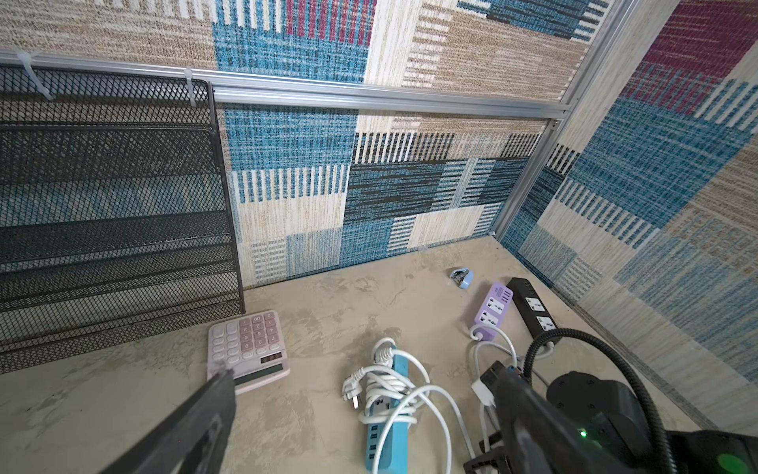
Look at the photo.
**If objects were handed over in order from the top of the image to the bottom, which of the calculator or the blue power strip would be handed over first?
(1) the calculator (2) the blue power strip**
1

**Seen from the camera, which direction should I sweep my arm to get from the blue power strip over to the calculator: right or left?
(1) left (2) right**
1

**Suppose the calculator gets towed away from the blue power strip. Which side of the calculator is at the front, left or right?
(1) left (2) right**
1

